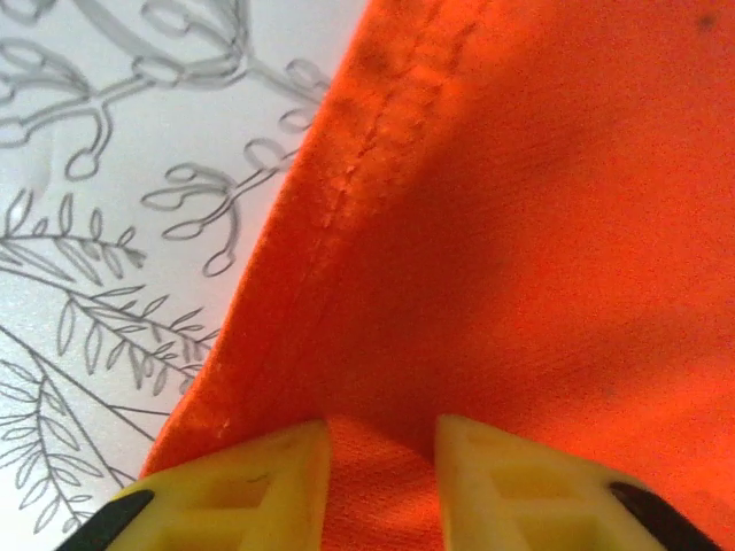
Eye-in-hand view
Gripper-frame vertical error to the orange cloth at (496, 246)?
You'd move 40 millimeters up.
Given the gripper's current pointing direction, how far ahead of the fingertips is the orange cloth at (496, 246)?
Close to 10 millimeters.
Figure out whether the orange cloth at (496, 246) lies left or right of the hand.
The answer is right.
